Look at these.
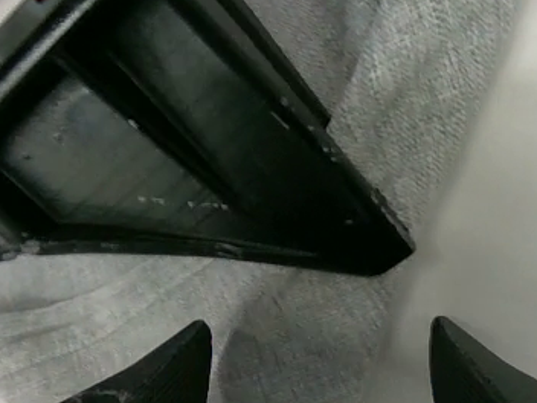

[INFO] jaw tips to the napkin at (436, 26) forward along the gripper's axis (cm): 5
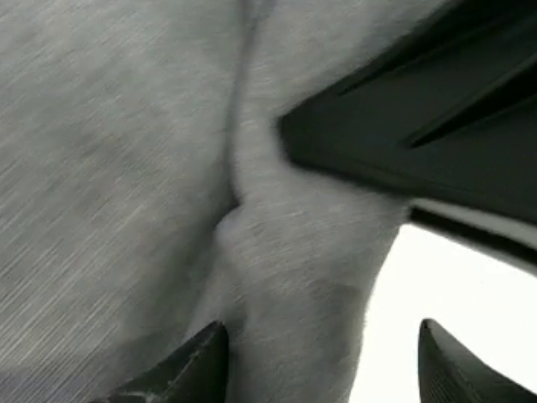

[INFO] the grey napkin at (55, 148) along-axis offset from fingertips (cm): 2
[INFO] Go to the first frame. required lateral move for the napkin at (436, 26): right
